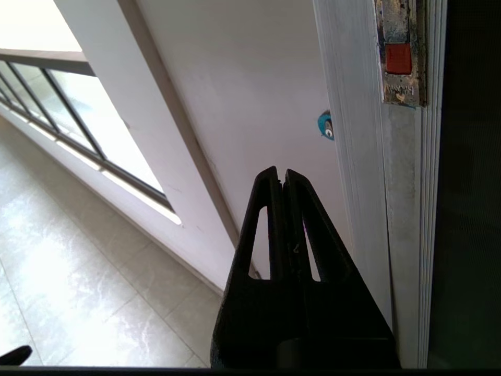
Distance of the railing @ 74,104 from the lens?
1.896 metres
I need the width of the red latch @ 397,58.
0.013 metres
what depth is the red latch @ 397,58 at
0.175 metres
